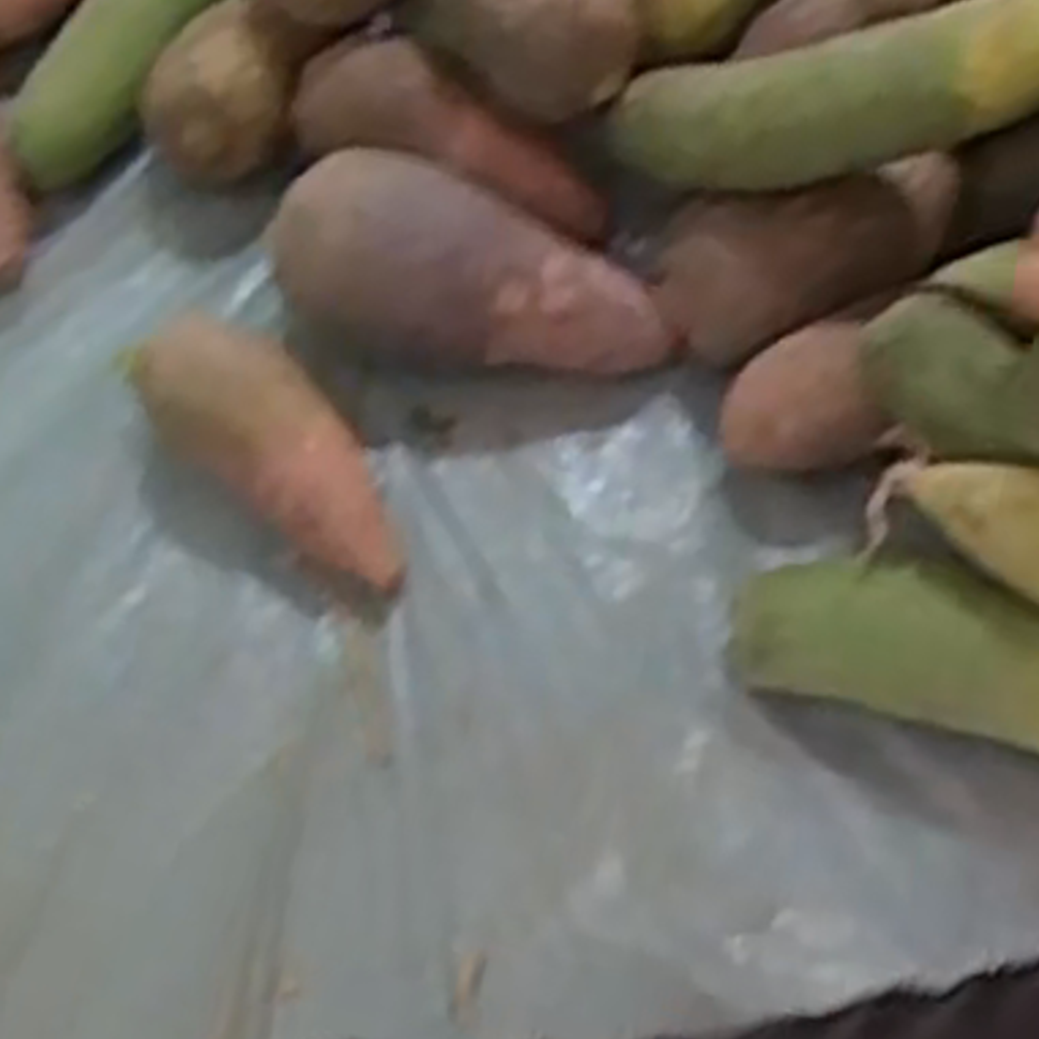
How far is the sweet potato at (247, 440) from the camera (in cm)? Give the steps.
Edges: (130, 353), (405, 575)
Real size ≈ 14.5 cm
Size in the image = √((405 - 130)² + (575 - 353)²) = 353 px
Focal length ≈ 1830 px
Depth = focal length · real size / size in the image = 1830 · 14.5 / 353 = 75.2 cm
